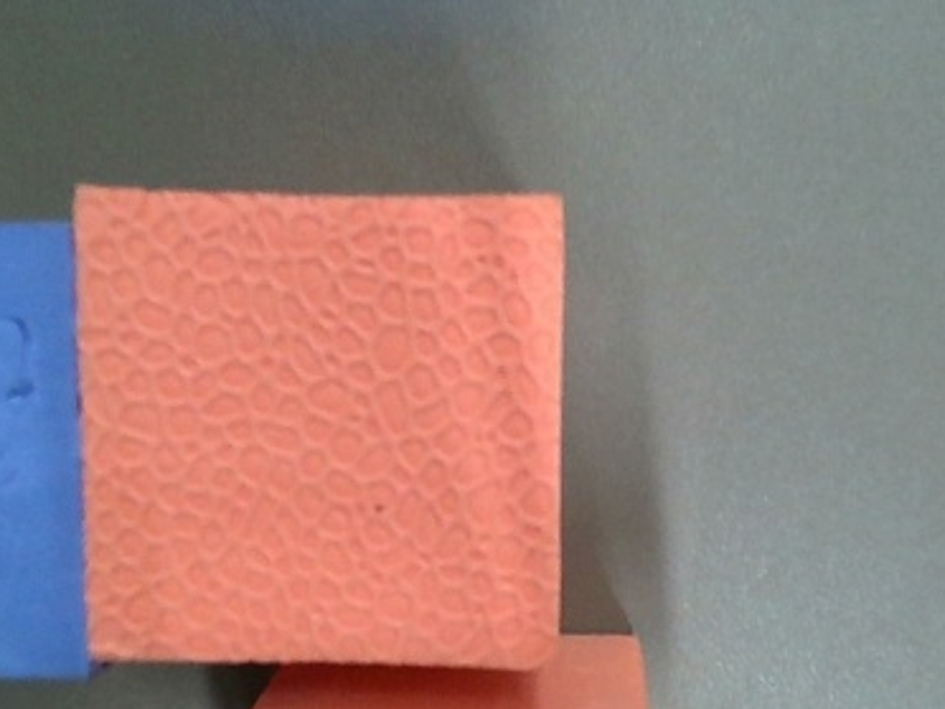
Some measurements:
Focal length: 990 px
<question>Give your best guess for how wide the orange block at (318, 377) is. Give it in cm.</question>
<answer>About 5.9 cm.</answer>
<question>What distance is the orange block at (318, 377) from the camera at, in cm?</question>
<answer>Estimated at 12.0 cm.</answer>
